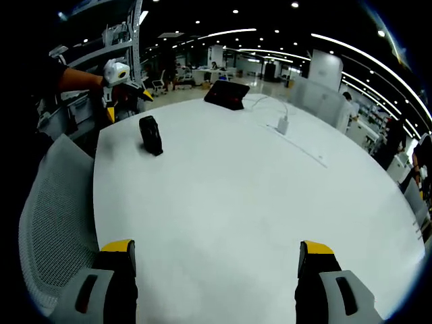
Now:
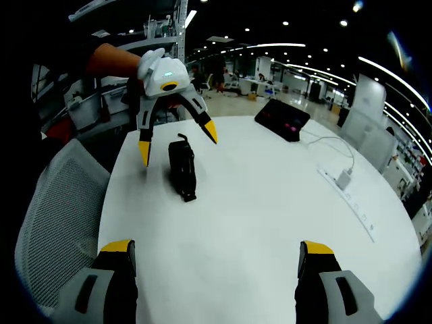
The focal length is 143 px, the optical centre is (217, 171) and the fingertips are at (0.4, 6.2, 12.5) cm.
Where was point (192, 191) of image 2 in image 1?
[159, 148]
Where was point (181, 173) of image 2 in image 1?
[151, 136]
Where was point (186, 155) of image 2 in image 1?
[152, 123]
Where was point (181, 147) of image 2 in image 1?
[148, 119]
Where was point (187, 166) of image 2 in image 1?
[154, 130]
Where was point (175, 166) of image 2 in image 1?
[145, 134]
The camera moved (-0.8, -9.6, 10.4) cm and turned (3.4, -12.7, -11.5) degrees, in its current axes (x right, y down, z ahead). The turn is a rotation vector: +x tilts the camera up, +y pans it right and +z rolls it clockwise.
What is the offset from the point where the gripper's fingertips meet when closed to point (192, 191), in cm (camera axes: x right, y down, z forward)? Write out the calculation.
In image 1: (159, 148)
Lens distortion: too large to triangulate
Estimated depth ≈ 26.7 cm
Right of the camera = (x − centre x) × depth / focal length = (192 − 217) × 26.7 / 143 = -4.7 cm
Down from the camera = (y − centre y) × depth / focal length = (191 − 171) × 26.7 / 143 = 3.7 cm
From the fingertips = (right, down, depth) − fingertips = (-4.7, 3.7, 26.7) − (0.4, 6.2, 12.5) = (-5.1, -2.5, 14.2) cm
Between the fingers? no
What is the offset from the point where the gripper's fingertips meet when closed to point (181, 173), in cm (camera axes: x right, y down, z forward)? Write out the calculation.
In image 1: (151, 136)
Lens distortion: too large to triangulate
Estimated depth ≈ 26.1 cm
Right of the camera = (x − centre x) × depth / focal length = (181 − 217) × 26.1 / 143 = -6.6 cm
Down from the camera = (y − centre y) × depth / focal length = (173 − 171) × 26.1 / 143 = 0.4 cm
From the fingertips = (right, down, depth) − fingertips = (-6.6, 0.4, 26.1) − (0.4, 6.2, 12.5) = (-7.0, -5.8, 13.6) cm
Between the fingers? no
